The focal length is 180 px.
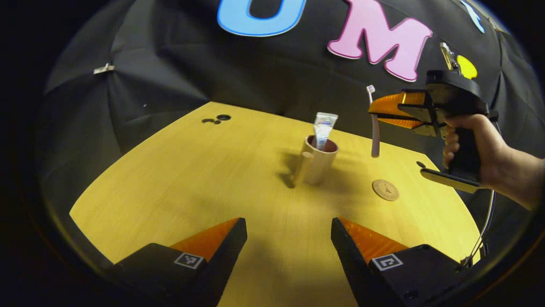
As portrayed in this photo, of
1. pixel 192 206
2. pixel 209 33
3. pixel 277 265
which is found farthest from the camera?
pixel 209 33

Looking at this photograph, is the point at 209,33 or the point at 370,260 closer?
the point at 370,260

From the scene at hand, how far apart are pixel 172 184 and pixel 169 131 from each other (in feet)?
0.802

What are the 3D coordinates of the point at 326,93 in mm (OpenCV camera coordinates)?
(194, -249, 572)

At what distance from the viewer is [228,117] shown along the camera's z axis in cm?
59.9

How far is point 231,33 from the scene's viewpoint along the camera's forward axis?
1.443ft

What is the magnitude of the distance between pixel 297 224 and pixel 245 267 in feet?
0.425

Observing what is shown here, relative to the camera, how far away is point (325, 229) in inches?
10.81

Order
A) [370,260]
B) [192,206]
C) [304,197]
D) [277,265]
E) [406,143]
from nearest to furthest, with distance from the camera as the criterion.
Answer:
[370,260]
[277,265]
[192,206]
[304,197]
[406,143]

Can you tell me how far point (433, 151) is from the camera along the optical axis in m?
0.618

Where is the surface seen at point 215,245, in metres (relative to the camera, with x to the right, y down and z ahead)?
(-0.041, 0.072, 0.099)

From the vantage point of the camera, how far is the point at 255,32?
16.95 inches

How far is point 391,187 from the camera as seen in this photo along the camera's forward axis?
39.7cm

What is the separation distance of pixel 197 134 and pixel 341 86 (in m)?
0.517

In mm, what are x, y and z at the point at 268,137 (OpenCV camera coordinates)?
(-13, -58, 534)

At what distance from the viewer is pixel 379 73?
45.4cm

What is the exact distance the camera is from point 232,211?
0.283 metres

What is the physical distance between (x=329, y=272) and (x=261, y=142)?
0.409 m

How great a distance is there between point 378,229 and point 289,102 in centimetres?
56.5

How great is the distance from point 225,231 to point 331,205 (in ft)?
0.883

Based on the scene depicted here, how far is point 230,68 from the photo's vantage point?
1.837 feet

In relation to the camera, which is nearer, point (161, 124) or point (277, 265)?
point (277, 265)

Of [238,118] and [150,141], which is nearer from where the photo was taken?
[150,141]
